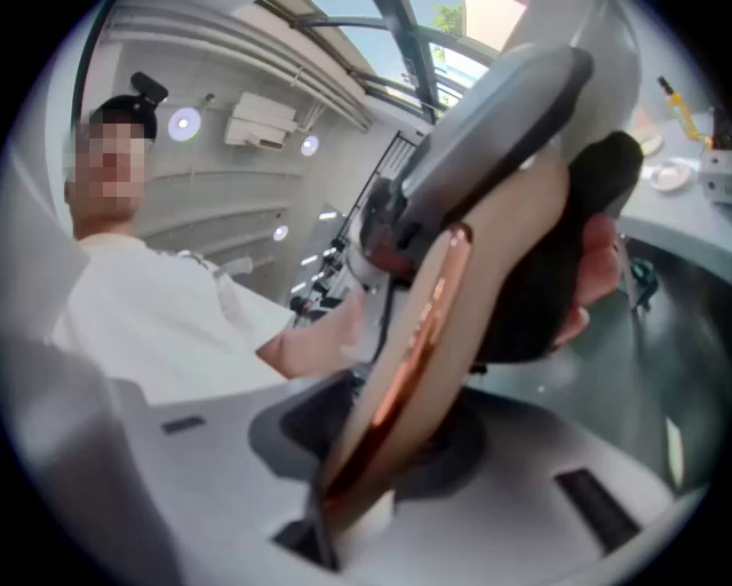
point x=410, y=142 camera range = 429.3 cm
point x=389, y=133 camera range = 444.7 cm
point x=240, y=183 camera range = 418.6 cm
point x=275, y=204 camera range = 609.8 cm
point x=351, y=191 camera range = 584.1 cm
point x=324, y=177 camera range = 605.5 cm
